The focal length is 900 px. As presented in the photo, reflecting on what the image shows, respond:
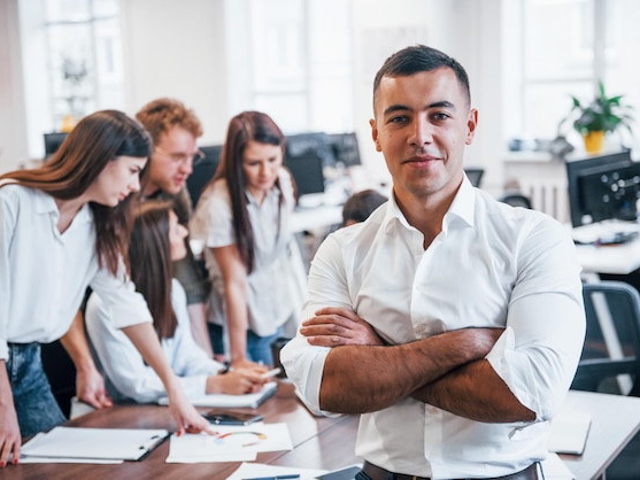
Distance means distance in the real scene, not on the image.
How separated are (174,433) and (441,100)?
1250mm

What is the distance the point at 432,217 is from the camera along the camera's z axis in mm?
1520

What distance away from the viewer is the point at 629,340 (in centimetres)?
284

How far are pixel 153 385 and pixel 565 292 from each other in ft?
4.78

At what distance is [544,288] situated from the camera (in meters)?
1.42

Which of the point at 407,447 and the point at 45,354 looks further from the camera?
the point at 45,354

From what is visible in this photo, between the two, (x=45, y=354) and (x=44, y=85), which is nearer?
(x=45, y=354)

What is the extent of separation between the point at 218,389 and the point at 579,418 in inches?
39.5

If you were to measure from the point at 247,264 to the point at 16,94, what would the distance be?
300 inches

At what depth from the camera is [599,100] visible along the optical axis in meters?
6.76

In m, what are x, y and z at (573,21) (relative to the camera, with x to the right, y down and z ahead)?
(2.08, -1.79, 7.34)

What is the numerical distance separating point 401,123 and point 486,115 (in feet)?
20.8

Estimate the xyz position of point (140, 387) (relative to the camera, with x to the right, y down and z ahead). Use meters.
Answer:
(-0.51, 0.42, 2.56)

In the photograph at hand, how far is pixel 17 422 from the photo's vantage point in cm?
229

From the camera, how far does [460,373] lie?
145 cm

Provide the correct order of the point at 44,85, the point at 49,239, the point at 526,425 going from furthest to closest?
the point at 44,85
the point at 49,239
the point at 526,425

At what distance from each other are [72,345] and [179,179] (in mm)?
798

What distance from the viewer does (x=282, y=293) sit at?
3540 millimetres

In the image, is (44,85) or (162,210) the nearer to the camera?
(162,210)

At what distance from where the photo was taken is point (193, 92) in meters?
8.86

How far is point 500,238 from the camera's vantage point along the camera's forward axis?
1.49 meters

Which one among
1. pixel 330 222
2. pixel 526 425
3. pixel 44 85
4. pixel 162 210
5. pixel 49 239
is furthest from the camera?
pixel 44 85

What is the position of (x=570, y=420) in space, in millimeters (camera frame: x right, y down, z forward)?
(639, 462, 2285)
